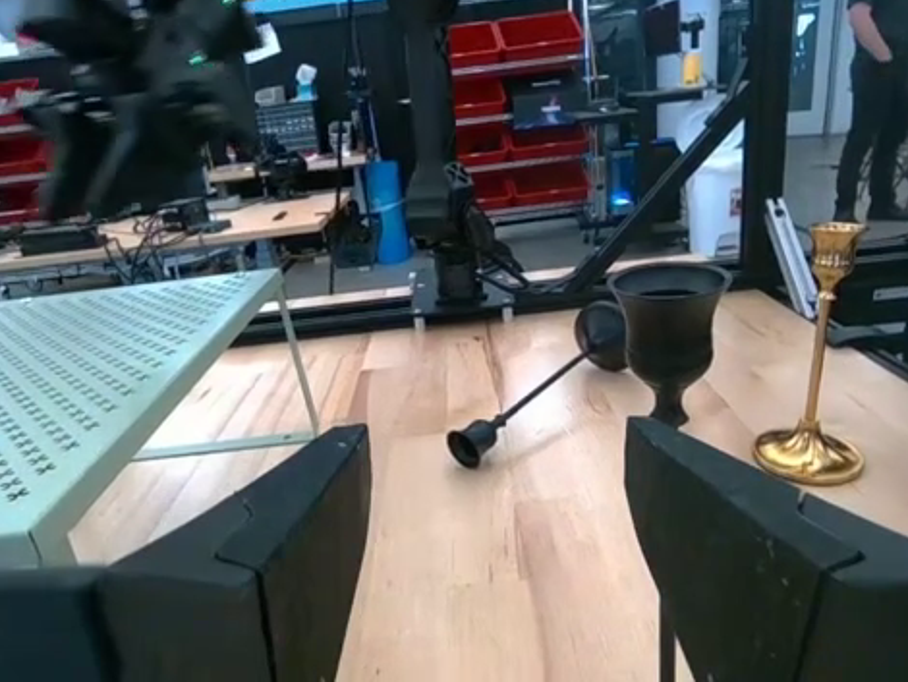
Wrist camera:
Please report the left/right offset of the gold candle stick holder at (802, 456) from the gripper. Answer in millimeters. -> 226 millimeters to the right, roughly.
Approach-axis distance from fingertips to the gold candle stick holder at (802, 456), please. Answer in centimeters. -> 26.6 centimeters more.
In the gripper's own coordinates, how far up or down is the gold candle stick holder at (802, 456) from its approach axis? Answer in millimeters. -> Move the gripper 158 millimeters down.
